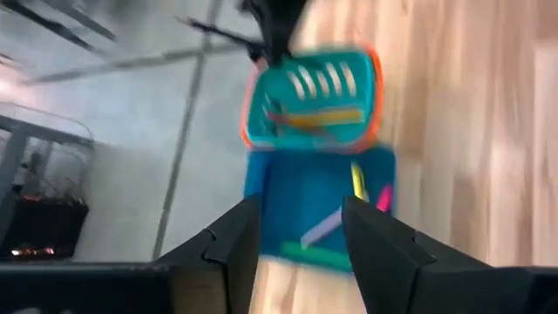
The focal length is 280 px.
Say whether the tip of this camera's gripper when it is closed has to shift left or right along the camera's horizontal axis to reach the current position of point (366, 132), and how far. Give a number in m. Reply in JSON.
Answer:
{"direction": "right", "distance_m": 0.111}

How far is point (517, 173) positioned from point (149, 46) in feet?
9.220

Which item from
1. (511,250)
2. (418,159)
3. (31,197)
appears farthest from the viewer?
(31,197)

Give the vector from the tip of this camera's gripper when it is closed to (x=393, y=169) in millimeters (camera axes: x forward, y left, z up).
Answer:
(337, -169, 3)

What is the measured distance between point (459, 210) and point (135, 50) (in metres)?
2.965

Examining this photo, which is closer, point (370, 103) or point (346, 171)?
point (370, 103)

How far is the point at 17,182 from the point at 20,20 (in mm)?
3378

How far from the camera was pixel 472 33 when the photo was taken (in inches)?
17.35

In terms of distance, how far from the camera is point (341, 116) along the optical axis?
515mm

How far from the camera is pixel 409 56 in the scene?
484 millimetres

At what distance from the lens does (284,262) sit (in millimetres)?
510

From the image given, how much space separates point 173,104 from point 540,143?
2.160 m

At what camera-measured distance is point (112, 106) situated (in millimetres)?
2591

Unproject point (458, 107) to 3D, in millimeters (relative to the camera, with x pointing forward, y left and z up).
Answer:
(427, -271, 79)

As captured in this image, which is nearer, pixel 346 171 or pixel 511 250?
pixel 511 250

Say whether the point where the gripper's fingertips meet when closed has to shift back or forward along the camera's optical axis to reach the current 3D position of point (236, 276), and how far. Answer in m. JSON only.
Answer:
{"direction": "back", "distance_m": 0.039}

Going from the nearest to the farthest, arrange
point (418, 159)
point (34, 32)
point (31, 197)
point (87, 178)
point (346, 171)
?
point (418, 159)
point (346, 171)
point (31, 197)
point (87, 178)
point (34, 32)

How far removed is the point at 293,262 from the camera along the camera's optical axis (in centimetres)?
50.2

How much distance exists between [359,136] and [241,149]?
136.9 cm

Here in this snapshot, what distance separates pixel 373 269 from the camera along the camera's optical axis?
7.8cm

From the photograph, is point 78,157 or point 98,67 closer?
point 78,157

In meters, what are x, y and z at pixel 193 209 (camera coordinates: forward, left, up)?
(1.806, 0.556, -0.323)

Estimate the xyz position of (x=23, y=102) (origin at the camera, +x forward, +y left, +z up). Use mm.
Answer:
(3433, 3166, 697)

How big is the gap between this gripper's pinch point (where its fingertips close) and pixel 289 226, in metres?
0.424

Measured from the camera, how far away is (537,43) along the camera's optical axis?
1.298 feet

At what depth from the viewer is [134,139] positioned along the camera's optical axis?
2297mm

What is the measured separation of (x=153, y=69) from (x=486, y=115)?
2.522m
